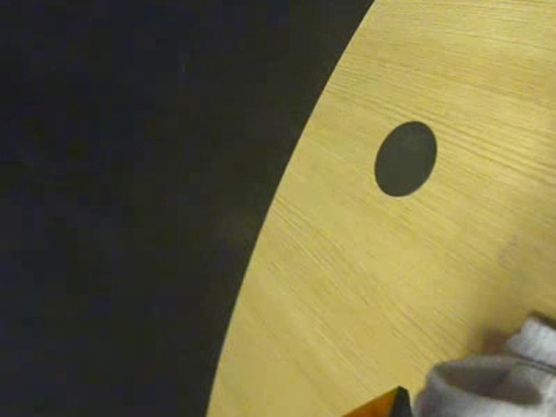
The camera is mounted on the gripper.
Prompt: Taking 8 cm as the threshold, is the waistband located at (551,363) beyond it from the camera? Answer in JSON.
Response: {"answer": true}

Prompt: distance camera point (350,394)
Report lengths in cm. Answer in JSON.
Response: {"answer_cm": 28.3}

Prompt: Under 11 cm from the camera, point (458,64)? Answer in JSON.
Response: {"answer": false}

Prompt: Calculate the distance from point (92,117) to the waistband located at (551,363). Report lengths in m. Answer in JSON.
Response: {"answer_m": 0.341}

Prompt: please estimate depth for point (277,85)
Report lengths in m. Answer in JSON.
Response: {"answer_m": 0.377}

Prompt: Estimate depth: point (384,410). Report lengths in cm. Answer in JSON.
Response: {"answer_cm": 12.5}

